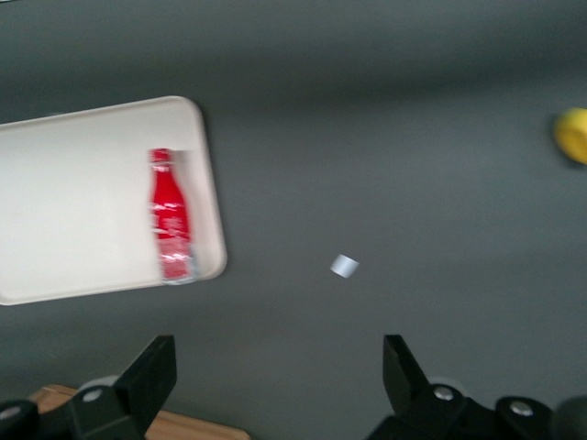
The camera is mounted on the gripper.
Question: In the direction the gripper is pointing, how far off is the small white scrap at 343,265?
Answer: 0.377 metres

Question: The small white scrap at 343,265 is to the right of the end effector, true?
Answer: Yes

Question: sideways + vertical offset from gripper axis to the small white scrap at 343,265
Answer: 0.077 metres right, 0.063 metres down

